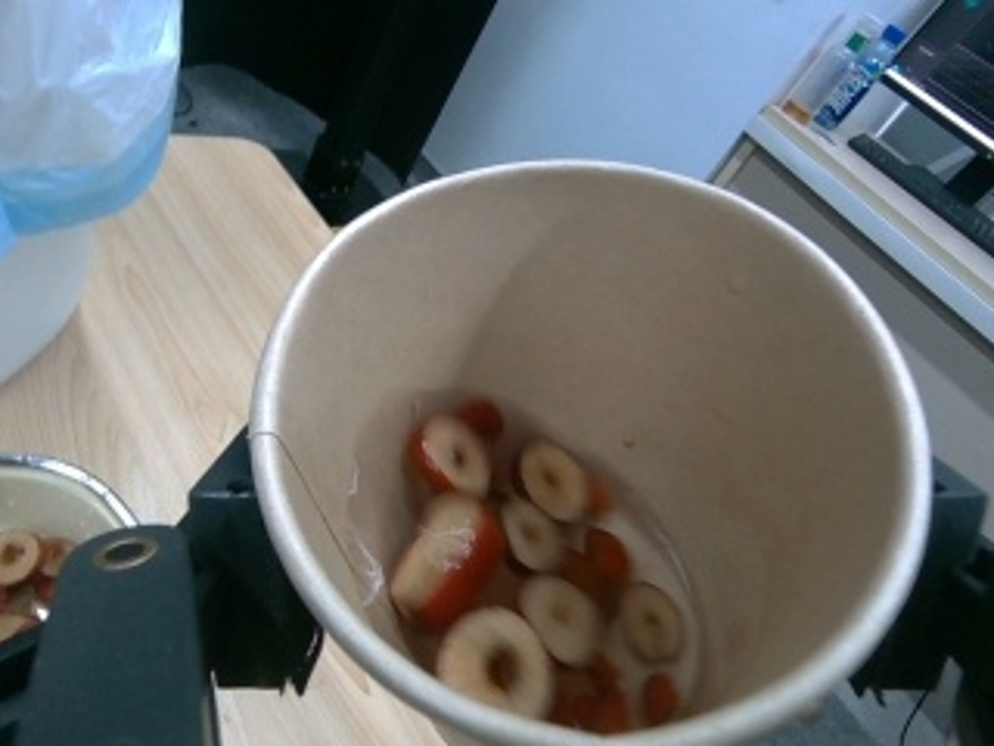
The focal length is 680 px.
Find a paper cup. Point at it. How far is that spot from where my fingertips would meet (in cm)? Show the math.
Where the fingertips would meet: at (548, 412), depth: about 11.2 cm
Paper cup: at (709, 359), depth: about 10.7 cm
Ahead = object depth - fingertip depth = 10.7 - 11.2 = -0.5 cm
Right of the fingertips: about 2.5 cm
Down from the fingertips: about -0.9 cm
Total distance = sqrt(ahead^2 + right^2 + down^2) = sqrt((-0.5)^2 + 2.5^2 + (-0.9)^2) = 2.7 cm
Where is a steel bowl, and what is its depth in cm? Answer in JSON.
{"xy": [72, 480], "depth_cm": 22.2}
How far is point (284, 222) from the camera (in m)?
0.580
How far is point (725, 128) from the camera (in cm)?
137.7
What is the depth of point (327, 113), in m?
1.714
